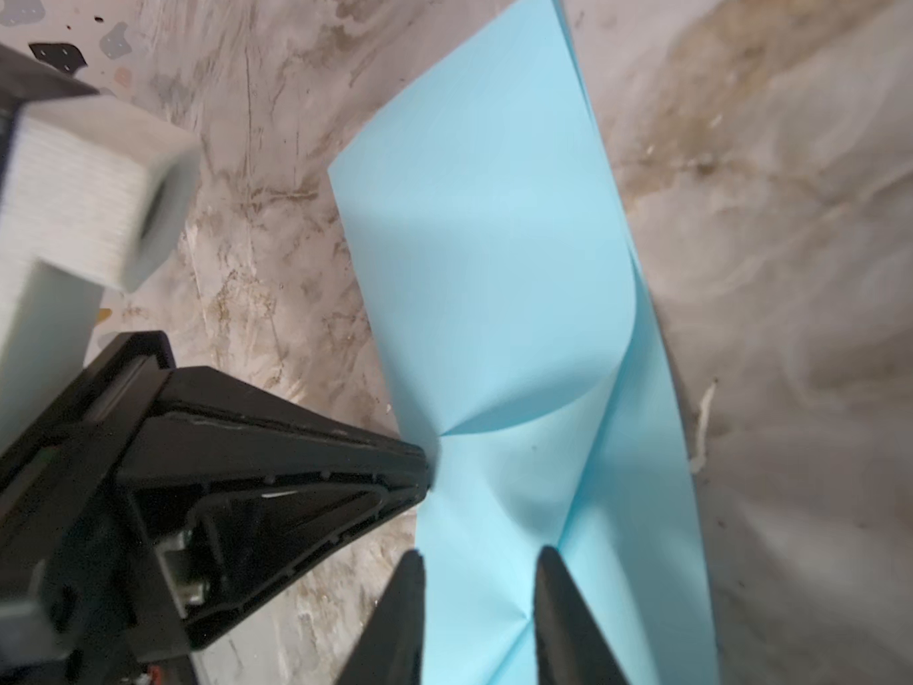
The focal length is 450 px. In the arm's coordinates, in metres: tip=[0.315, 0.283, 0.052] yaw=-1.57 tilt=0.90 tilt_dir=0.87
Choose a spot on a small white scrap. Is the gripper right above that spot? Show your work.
Small white scrap: at (704, 403)
Going straight down, the gripper lands at: (554, 529)
Gap right in the picture ≈ 0.037 m
Gap up in the picture ≈ 0.033 m
Picture right, in the arm's axes = (cos(yaw), sin(yaw)) = (cos(-1.57), sin(-1.57)) = (0.001, -1.000)
Picture up, in the arm's axes = (-sin(yaw), cos(yaw)) = (1.000, 0.001)
Move = gap right × picture right + gap up × picture up = 0.037 × (0.001, -1.000) + 0.033 × (1.000, 0.001) = (0.033, -0.037) m
Goal = tip + move = (0.315, 0.283) + (0.033, -0.037) = (0.348, 0.246) m
Length of the move = √(0.033² + (-0.037)²) = 0.050 m
Lined up (within 0.02 m)? 0.050 ≥ 0.02, so no
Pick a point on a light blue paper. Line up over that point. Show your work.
Light blue paper: at (509, 306)
Going straight down, the gripper lands at: (554, 529)
Gap right in the picture ≈ -0.013 m
Gap up in the picture ≈ 0.054 m
Picture right, in the arm's axes = (cos(yaw), sin(yaw)) = (cos(-1.57), sin(-1.57)) = (0.001, -1.000)
Picture up, in the arm's axes = (-sin(yaw), cos(yaw)) = (1.000, 0.001)
Move = gap right × picture right + gap up × picture up = -0.013 × (0.001, -1.000) + 0.054 × (1.000, 0.001) = (0.054, 0.013) m
Goal = tip + move = (0.315, 0.283) + (0.054, 0.013) = (0.369, 0.296) m
Length of the move = √(0.054² + 0.013²) = 0.056 m
Already lined up (within 0.02 m)? 0.056 ≥ 0.02, so no
